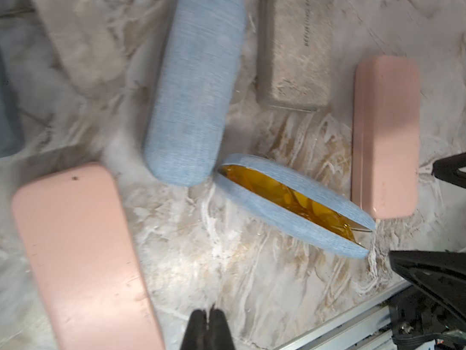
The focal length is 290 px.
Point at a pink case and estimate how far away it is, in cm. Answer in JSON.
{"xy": [68, 212], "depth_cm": 19.5}
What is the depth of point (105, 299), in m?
0.205
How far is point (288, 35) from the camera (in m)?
0.248
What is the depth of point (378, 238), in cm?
34.1
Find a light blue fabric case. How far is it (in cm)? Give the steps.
Location: (202, 55)
Edge pixels: (160, 73), (232, 91)
Apparent size = sqrt((232 - 160)^2 + (91 - 73)^2) = 74 px
True size: about 5.8 cm
Depth = focal length * true size / apparent size = 290 * 5.8 / 74 = 22.7 cm
